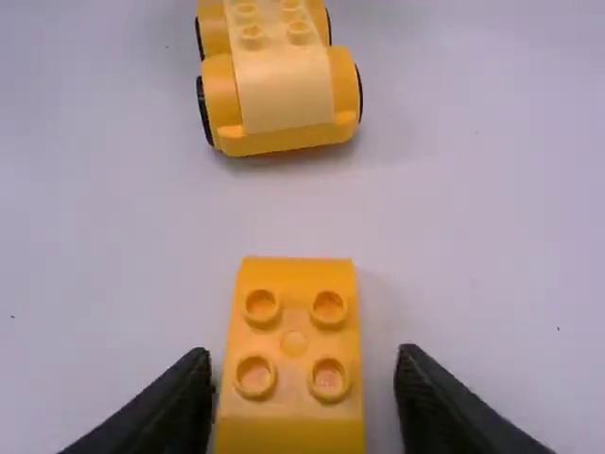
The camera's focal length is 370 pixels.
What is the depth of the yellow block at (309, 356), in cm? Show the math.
Physical size ≈ 3.0 cm
Edges: (225, 356), (360, 356)
Apparent size = 360 − 225 = 135 px
Distance = focal length × physical size / apparent size = 370 × 3.0 / 135 = 8.2 cm
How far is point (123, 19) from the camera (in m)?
0.221
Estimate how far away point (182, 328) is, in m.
0.110
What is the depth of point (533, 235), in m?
0.129
